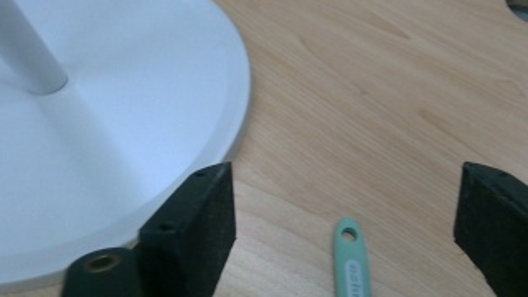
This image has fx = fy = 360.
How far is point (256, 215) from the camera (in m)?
0.174
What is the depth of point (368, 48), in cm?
23.7
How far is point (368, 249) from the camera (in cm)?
17.1
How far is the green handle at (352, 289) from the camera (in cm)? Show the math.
Real size ~ 1.5 cm
Edges: (335, 292), (370, 288)
Size in the image = sqrt((370 - 335)**2 + (292 - 288)**2) = 35 px
Distance from the camera = focal length * real size / size in the image = 360 * 1.5 / 35 = 15.4 cm
